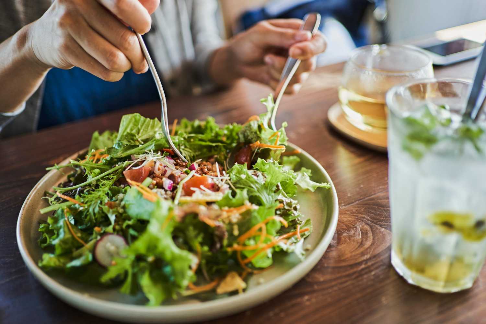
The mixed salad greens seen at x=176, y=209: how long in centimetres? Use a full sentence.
The estimated length of the mixed salad greens seen at x=176, y=209 is 21.9 centimeters.
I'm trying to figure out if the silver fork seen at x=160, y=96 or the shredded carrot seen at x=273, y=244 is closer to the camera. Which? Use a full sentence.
In this photo, of the silver fork seen at x=160, y=96 and the shredded carrot seen at x=273, y=244, the one closer to the camera is the shredded carrot.
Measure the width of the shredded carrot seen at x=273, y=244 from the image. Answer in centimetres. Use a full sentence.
To grasp the shredded carrot seen at x=273, y=244, the gripper must open about 0.3 centimeters.
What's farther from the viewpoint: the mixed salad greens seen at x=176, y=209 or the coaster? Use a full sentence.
Of the mixed salad greens seen at x=176, y=209 and the coaster, the one with the larger depth is the coaster.
